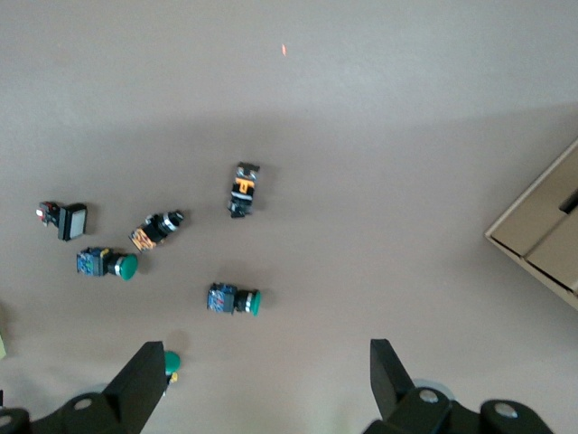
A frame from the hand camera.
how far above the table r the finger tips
The drop is 0.350 metres.
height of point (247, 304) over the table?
Its height is 0.025 metres.
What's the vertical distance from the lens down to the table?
It's 0.486 metres up.
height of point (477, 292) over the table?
Its height is 0.000 metres.
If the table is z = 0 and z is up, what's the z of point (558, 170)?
Its height is 0.018 metres.
